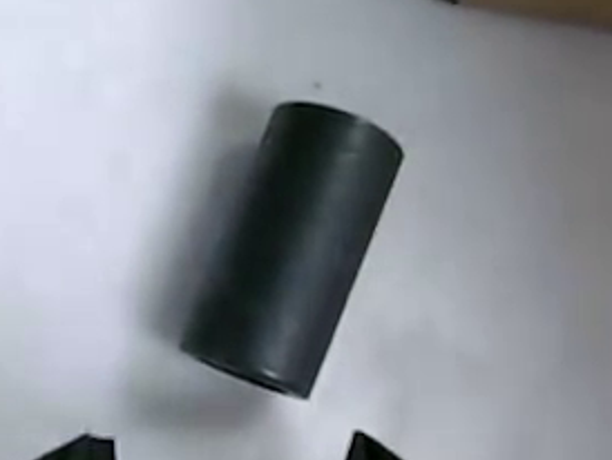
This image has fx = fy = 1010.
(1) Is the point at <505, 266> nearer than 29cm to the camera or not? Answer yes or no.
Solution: Yes.
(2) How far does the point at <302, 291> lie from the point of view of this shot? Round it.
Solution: 15cm.
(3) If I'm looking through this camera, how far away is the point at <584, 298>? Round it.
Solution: 17cm.
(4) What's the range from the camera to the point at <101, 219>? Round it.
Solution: 17cm.
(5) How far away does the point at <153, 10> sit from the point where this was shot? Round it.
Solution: 18cm.
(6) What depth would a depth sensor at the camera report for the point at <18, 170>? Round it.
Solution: 17cm.
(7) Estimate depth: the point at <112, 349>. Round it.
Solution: 16cm.
